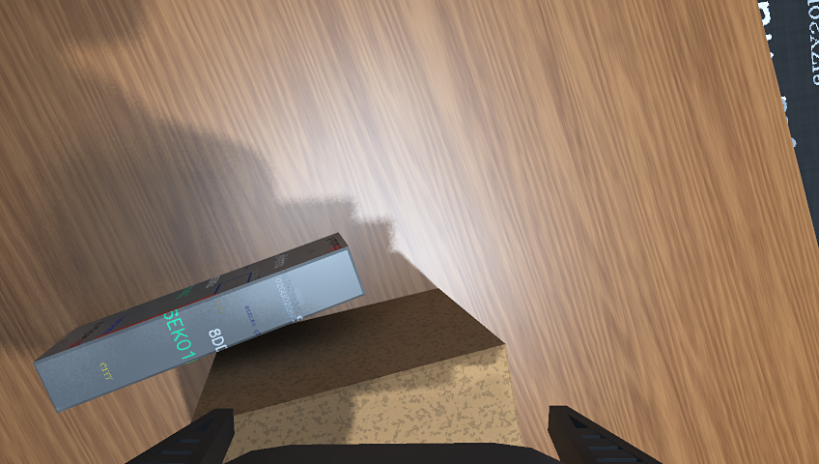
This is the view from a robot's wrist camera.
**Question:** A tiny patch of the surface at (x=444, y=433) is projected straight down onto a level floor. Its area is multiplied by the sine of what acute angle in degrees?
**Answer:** 90

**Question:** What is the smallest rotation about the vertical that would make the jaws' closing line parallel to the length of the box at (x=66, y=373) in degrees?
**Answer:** 19

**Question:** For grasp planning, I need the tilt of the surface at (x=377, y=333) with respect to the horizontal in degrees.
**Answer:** 90

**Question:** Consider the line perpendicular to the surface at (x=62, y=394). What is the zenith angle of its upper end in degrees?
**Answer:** 0

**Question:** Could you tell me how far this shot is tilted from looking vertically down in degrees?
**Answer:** 14

